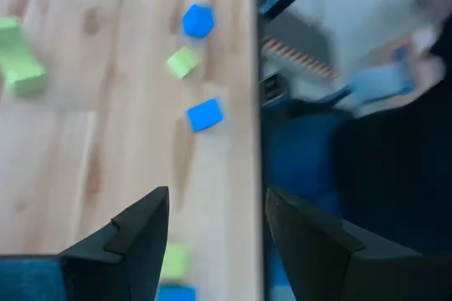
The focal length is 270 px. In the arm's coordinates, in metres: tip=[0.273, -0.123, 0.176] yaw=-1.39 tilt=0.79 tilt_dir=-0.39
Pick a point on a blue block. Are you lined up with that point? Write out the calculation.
Blue block: pixel (205, 114)
Going straight down, the gripper lands at: (116, 221)
Offset right in the image ≈ 0.096 m
Offset up in the image ≈ 0.132 m
Image right, in the arm's axes = (cos(yaw), sin(yaw)) = (cos(-1.39), sin(-1.39)) = (0.180, -0.984)
Image up, in the arm's axes = (-sin(yaw), cos(yaw)) = (0.984, 0.180)
Move = offset right × image right + offset up × image up = 0.096 × (0.180, -0.984) + 0.132 × (0.984, 0.180) = (0.147, -0.071) m
Target = tip + move = (0.273, -0.123) + (0.147, -0.071) = (0.420, -0.194) m
Distance to move = √(0.147² + (-0.071)²) = 0.163 m
Lined up (within 0.02 m)? 0.163 ≥ 0.02, so no
